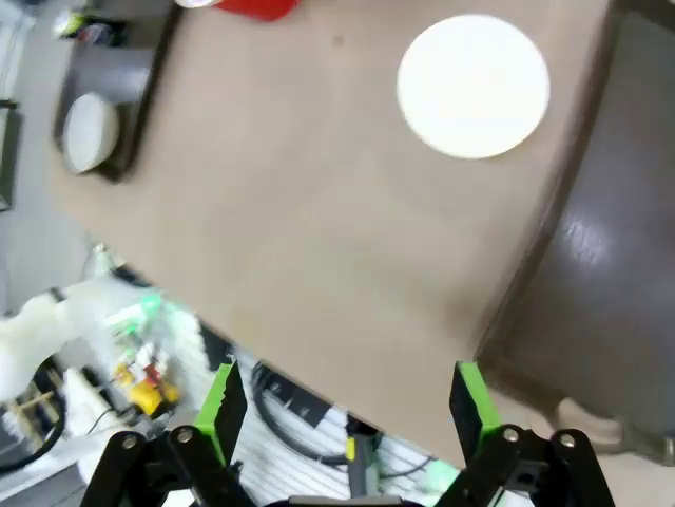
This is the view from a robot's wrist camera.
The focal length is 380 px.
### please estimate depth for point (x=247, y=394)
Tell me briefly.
From where the picture was taken, point (x=247, y=394) is about 65.2 cm away.

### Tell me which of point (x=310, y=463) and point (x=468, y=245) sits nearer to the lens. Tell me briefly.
From the camera's viewpoint, the closer of point (x=310, y=463) and point (x=468, y=245) is point (x=468, y=245).

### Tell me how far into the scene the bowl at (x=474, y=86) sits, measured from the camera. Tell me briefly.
From the viewpoint of this photo, the bowl at (x=474, y=86) is 25.3 cm away.

